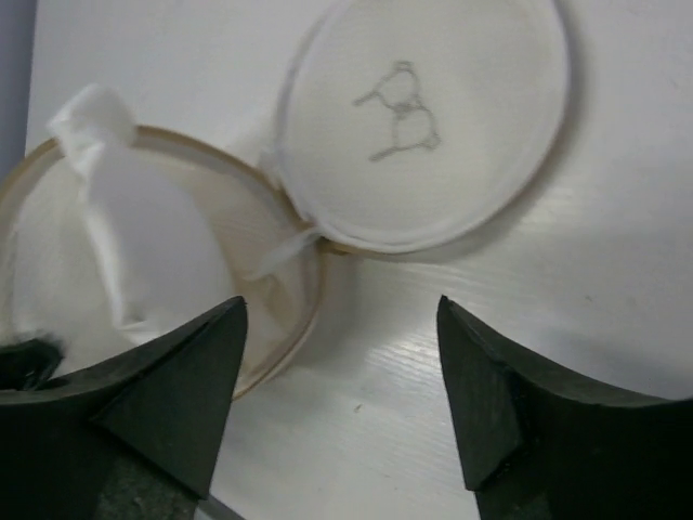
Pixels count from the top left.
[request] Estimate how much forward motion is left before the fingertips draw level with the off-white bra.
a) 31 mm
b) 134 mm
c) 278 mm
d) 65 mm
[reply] a
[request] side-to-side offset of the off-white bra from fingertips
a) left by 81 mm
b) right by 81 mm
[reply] a
